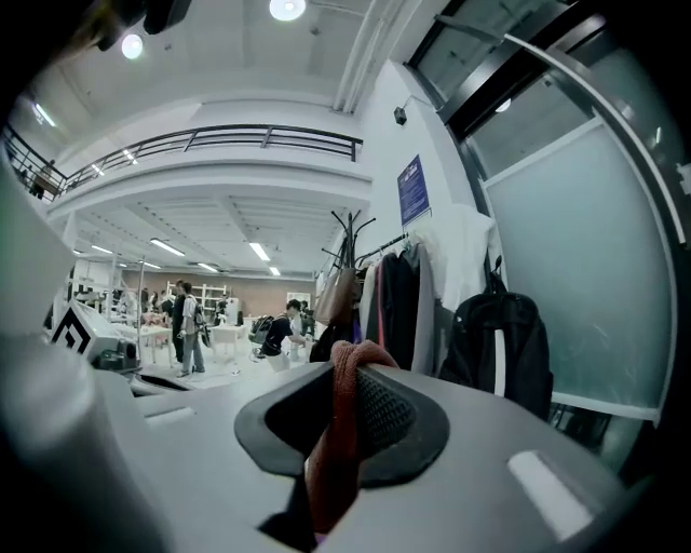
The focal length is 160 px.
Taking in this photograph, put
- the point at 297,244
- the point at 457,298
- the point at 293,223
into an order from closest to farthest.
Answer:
the point at 457,298 → the point at 293,223 → the point at 297,244

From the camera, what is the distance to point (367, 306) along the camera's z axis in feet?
2.594

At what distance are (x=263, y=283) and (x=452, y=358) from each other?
5.118 meters

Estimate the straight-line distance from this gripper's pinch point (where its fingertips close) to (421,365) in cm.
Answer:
50.9

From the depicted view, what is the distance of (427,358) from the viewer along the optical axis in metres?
0.480

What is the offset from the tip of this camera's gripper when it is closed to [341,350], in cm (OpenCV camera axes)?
(0.5, -0.5, 0.1)

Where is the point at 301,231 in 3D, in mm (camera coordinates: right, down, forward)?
(-867, -981, 3131)

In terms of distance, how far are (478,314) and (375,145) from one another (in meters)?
2.189

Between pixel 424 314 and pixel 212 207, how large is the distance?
3087 mm

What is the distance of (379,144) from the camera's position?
1544mm

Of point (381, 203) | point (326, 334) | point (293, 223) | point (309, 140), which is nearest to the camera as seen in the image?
point (326, 334)

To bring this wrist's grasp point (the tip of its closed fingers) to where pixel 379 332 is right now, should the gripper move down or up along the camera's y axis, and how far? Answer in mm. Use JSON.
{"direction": "down", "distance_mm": 167}

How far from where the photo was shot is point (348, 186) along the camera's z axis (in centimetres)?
174.6

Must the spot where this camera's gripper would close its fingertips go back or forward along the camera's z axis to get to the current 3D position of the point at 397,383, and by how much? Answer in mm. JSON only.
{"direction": "back", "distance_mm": 33}

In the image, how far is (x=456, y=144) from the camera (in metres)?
0.854

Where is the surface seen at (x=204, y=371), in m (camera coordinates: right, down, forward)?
(-2.735, 1.756, 2.350)

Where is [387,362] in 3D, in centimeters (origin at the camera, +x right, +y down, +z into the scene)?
(3.0, 5.8, 10.7)

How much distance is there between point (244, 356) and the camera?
3235 millimetres

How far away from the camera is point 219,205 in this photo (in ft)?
6.038

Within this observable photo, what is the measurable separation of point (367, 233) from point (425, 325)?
1451 mm

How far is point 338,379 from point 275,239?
12.440 feet

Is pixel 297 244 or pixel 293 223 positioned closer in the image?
pixel 293 223

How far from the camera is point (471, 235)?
0.474m

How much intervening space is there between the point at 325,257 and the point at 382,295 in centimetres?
397.9

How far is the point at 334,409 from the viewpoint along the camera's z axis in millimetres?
93

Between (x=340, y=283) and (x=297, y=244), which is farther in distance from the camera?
(x=297, y=244)

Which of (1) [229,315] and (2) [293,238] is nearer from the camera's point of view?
(2) [293,238]
